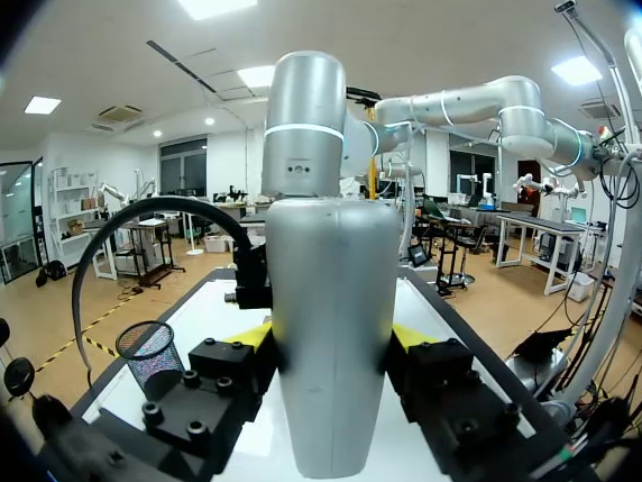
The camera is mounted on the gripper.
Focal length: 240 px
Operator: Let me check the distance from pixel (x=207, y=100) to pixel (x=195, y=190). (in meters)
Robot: Somewhere around 2.645 meters.
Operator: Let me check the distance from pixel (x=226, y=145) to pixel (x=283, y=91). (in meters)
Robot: Somewhere around 5.647 meters.
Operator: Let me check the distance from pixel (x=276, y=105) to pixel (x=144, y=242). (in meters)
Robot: Somewhere around 3.160 meters.
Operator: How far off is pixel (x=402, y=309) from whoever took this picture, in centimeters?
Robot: I'd say 49.2 centimeters.
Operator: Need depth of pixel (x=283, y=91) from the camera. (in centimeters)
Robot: The depth is 23.6 centimeters.
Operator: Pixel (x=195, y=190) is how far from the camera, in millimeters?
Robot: Depth: 5243 millimeters.
